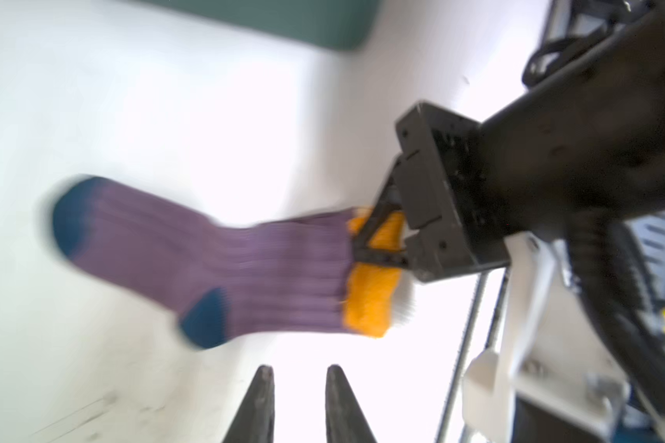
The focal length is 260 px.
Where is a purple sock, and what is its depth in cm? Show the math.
Position in the image: (259, 278)
Opposite edges: (61, 250), (345, 287)
Span in the image = sqrt((345 - 61)**2 + (287 - 250)**2) = 286 px
True span ~ 24.8 cm
Distance from the camera = focal length * true span / span in the image = 260 * 24.8 / 286 = 22.5 cm
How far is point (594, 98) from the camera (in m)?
0.079
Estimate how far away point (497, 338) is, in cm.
20.6
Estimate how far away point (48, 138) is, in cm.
24.1
